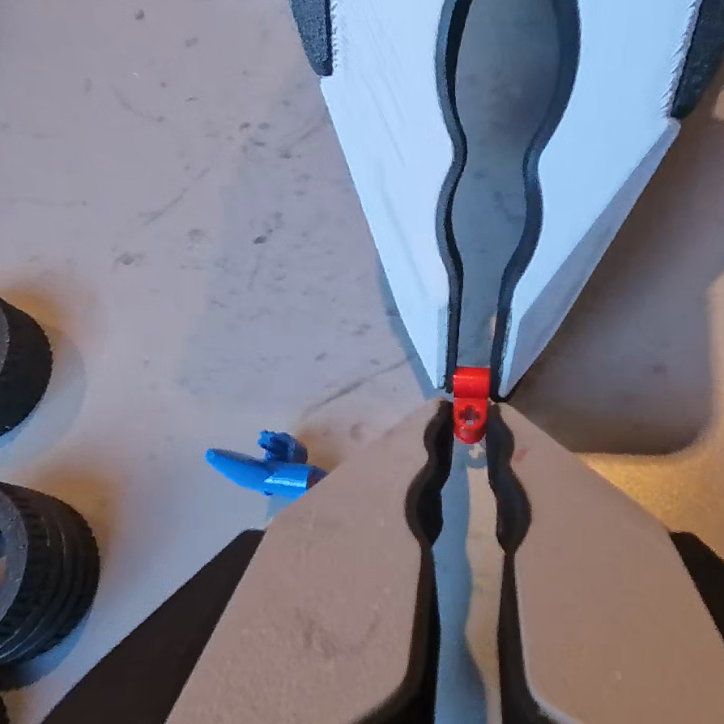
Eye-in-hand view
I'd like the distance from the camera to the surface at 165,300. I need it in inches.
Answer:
about 8.0 in
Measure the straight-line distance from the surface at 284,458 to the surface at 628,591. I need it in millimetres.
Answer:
about 99 mm
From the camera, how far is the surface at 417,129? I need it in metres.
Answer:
about 0.126 m
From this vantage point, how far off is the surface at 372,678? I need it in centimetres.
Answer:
about 6.9 cm
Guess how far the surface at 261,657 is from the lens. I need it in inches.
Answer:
about 2.9 in
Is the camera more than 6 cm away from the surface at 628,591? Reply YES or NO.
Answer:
YES
